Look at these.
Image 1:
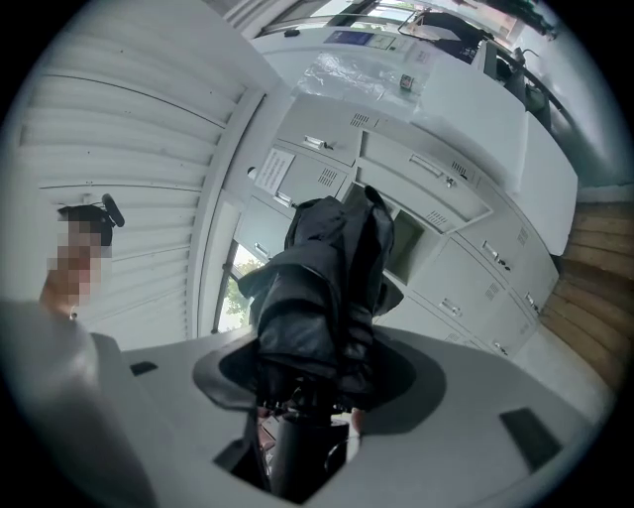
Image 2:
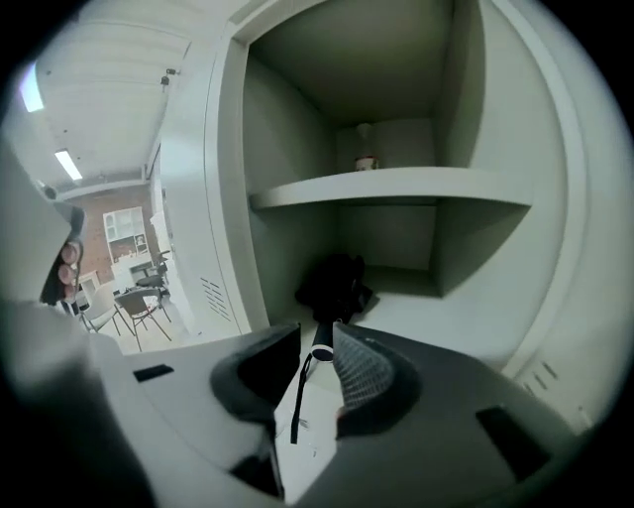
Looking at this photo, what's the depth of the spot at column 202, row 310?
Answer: 10.1in.
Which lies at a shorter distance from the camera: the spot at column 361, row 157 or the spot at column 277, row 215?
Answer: The spot at column 277, row 215.
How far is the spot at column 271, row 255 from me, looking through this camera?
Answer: 8.8in.
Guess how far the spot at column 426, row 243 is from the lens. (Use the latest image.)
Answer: 14.6in.
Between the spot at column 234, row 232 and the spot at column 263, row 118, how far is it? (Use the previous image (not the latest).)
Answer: 53.2in.
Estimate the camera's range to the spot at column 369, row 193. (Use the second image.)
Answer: 4.3in.
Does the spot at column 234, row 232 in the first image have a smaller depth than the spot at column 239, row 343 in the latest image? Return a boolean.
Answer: False
